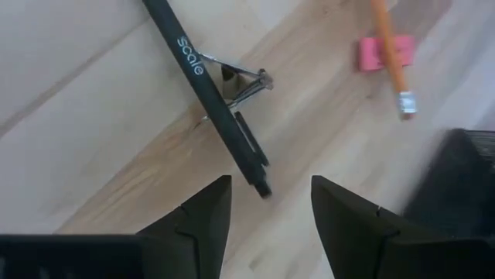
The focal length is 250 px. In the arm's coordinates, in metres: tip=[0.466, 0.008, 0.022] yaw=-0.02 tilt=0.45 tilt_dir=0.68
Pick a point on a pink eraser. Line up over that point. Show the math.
Pink eraser: at (370, 45)
Spot straight below the gripper: (263, 178)
Offset right in the image ≈ 0.083 m
Offset up in the image ≈ 0.077 m
Image right, in the arm's axes = (cos(yaw), sin(yaw)) = (cos(-0.02), sin(-0.02)) = (1.000, -0.020)
Image up, in the arm's axes = (-sin(yaw), cos(yaw)) = (0.020, 1.000)
Move = offset right * image right + offset up * image up = 0.083 * (1.000, -0.020) + 0.077 * (0.020, 1.000) = (0.085, 0.075) m
Target = tip + move = (0.466, 0.008) + (0.085, 0.075) = (0.551, 0.083) m
Distance to move = sqrt(0.085^2 + 0.075^2) = 0.113 m
Already lined up (within 0.02 m)? 0.113 >= 0.02, so no
